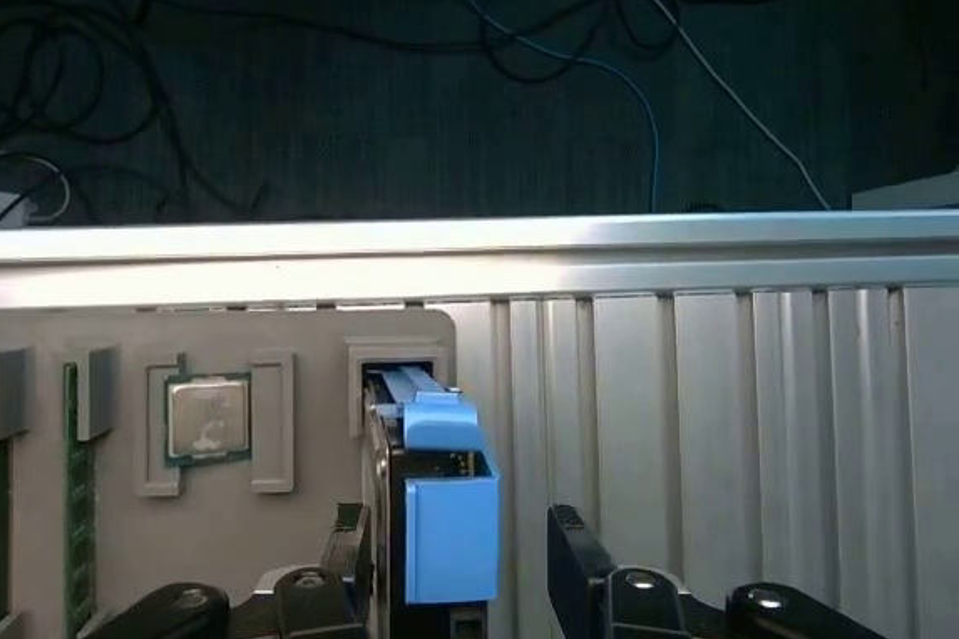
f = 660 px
The side of the image the CPU chip must move toward to reach the blue-railed disk is the right.
Shifting the CPU chip seen at x=208, y=422 onto where the grey holder plate seen at x=320, y=435 is means going, along the camera's axes, 45 mm to the right, 8 mm down and 12 mm forward.
The depth of the grey holder plate seen at x=320, y=435 relative to the blue-railed disk, from the camera's perspective: farther.
